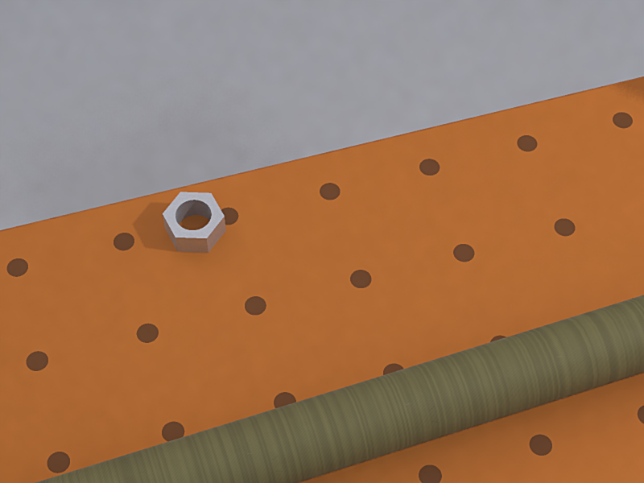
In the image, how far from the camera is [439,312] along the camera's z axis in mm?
504

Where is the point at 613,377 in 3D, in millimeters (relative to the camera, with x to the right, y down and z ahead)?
(97, 45, 475)

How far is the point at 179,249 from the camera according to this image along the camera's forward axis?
1.690 feet

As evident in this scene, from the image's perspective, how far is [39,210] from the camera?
158.4 cm

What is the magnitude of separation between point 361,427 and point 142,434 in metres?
0.077

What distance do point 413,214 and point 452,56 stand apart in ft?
3.926

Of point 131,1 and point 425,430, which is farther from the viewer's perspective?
point 131,1

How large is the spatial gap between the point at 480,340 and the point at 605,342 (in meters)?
0.047

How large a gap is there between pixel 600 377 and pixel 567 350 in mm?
15

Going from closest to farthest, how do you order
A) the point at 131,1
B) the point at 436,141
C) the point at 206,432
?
the point at 206,432
the point at 436,141
the point at 131,1

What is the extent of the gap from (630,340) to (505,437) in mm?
52

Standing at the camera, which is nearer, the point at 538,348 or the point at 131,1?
the point at 538,348

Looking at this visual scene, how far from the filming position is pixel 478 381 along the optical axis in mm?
463

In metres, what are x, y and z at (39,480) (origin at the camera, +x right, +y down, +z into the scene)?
(-0.093, 0.079, 0.471)

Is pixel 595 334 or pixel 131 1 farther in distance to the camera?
pixel 131 1

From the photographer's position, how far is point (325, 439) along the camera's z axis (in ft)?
1.488

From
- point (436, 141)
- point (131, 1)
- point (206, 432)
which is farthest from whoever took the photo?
point (131, 1)

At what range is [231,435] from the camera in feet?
1.486

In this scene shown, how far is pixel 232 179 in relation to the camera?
1.750 ft

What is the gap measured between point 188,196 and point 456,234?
98mm

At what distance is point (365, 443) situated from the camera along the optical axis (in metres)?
0.457

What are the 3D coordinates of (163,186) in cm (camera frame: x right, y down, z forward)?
(-17.7, -6.2, 160.1)

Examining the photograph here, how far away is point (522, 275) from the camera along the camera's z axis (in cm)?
51.2
